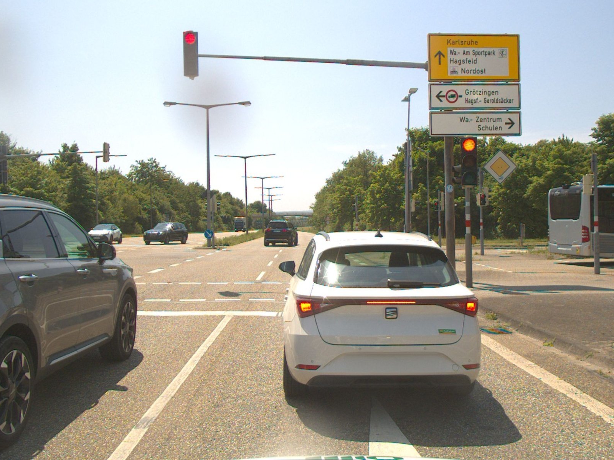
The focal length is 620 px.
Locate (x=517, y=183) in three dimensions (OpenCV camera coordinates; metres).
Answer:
(19.72, -4.15, 57.44)

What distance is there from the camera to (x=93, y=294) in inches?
231

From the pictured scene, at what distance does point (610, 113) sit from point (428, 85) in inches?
1845

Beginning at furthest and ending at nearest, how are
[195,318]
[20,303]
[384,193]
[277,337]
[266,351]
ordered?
[384,193]
[195,318]
[277,337]
[266,351]
[20,303]

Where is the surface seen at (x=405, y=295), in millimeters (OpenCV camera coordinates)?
(758, 481, 4762)

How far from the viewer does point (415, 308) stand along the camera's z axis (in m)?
4.77

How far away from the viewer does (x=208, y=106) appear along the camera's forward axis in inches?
1593

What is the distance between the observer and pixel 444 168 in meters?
62.4

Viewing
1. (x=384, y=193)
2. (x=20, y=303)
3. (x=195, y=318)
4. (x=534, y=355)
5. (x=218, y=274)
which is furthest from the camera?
(x=384, y=193)

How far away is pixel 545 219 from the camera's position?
2391 cm

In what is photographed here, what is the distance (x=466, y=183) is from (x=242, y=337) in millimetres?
8354

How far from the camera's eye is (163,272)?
784 inches

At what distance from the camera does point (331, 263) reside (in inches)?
203

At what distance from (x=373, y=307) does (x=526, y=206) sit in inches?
2153

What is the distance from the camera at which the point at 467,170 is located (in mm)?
14905

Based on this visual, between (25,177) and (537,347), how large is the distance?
6463 cm

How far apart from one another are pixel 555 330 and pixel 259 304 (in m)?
5.76

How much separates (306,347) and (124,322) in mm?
2983

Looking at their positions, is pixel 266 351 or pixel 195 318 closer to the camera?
pixel 266 351

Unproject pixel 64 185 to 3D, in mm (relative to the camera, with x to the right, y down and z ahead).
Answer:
(-29218, -5106, 75344)

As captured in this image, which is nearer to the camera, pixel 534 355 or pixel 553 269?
pixel 534 355

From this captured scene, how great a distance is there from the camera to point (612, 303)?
1090 cm

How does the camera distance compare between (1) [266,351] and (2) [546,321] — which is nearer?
(1) [266,351]
